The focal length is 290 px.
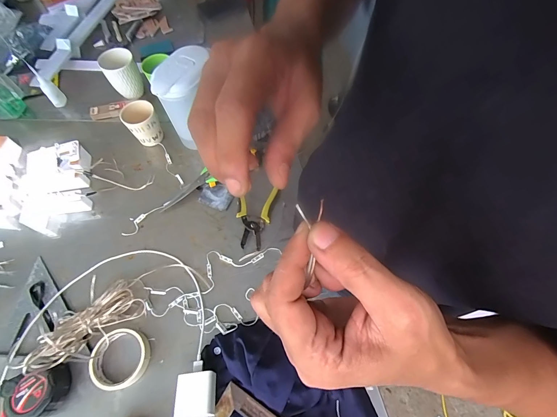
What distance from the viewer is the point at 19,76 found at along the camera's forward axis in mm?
820

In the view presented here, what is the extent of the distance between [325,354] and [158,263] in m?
0.495

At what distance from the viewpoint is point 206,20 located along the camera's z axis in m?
0.945

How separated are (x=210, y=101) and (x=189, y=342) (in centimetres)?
47.4

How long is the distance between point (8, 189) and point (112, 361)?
473mm

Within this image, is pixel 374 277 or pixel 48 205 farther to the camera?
pixel 48 205

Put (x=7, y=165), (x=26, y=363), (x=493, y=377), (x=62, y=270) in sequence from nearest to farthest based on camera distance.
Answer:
(x=493, y=377) → (x=26, y=363) → (x=62, y=270) → (x=7, y=165)

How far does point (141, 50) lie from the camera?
2.867 ft

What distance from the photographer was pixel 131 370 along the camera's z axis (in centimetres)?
50.6

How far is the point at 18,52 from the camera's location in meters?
0.826

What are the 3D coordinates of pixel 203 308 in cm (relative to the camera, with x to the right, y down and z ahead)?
(-13.7, 18.2, 53.2)

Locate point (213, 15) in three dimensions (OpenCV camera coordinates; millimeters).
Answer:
(-218, -646, 974)

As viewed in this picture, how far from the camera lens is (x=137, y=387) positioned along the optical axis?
1.601ft

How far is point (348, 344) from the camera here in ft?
0.496

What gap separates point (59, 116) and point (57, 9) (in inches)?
20.17

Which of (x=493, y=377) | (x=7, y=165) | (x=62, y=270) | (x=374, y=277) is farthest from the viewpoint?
(x=7, y=165)

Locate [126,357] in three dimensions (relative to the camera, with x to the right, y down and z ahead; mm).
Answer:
(-268, 263, 512)

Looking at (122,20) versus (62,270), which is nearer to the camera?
(62,270)

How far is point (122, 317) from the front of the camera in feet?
1.694

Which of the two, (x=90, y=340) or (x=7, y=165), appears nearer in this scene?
(x=90, y=340)

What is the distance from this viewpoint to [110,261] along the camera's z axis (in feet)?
1.888

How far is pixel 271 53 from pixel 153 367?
0.538m

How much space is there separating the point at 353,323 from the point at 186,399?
402 millimetres
